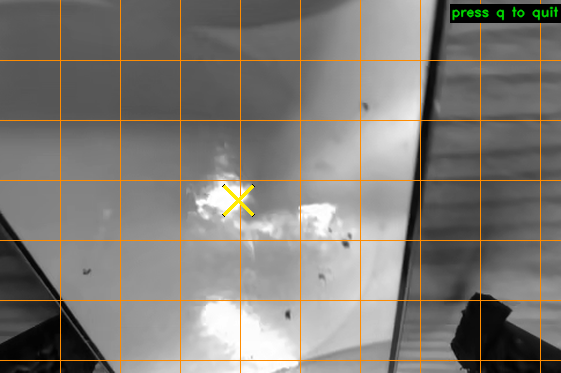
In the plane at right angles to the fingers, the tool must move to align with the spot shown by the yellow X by 0.4 cm to the left and 4.1 cm up.
